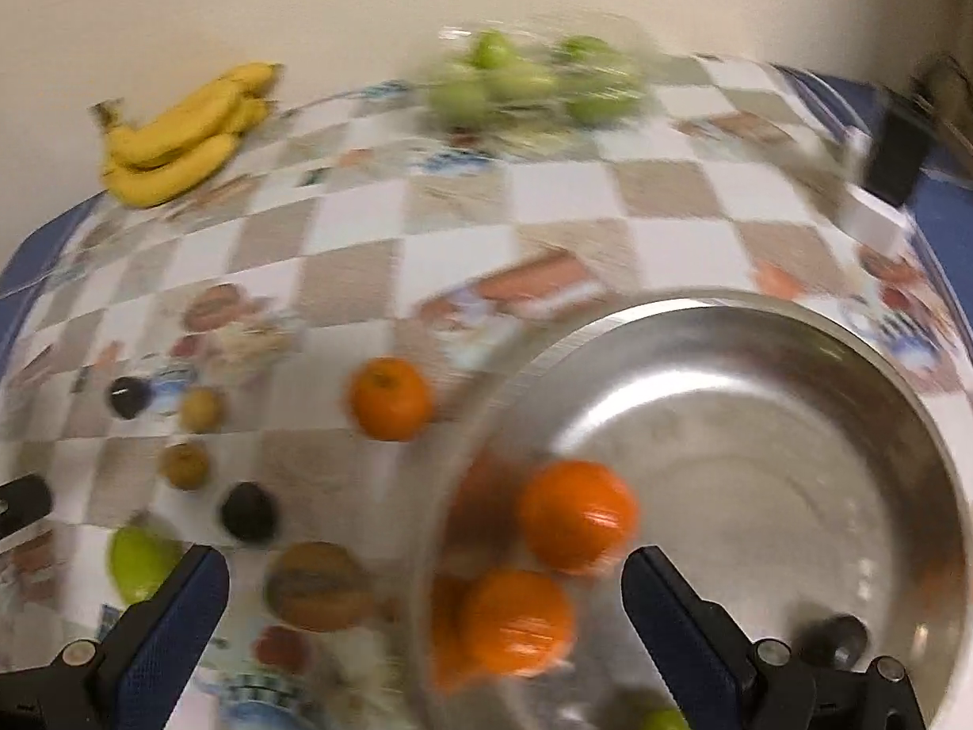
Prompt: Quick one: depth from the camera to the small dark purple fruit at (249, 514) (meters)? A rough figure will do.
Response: The z-distance from the camera to the small dark purple fruit at (249, 514) is 0.20 meters.

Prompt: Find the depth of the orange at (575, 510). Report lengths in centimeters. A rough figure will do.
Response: The orange at (575, 510) lies at roughly 15 centimeters from the camera.

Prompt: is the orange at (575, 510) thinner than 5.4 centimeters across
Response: Yes

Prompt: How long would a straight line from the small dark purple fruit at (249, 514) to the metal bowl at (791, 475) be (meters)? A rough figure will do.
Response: The metal bowl at (791, 475) lies at a distance from the small dark purple fruit at (249, 514) of about 0.23 meters.

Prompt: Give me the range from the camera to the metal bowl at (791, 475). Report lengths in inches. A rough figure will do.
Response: The estimated depth of the metal bowl at (791, 475) from the camera is 6 inches.

